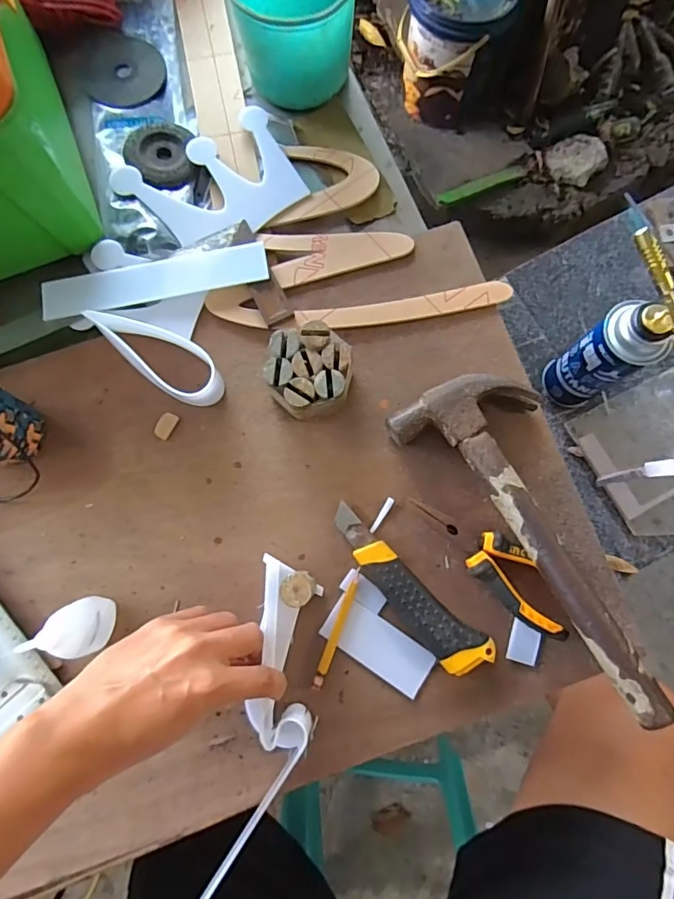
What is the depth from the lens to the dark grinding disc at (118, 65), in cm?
53.5
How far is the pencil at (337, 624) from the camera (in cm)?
41.1
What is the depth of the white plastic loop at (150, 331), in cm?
45.3
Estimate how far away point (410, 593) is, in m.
0.401
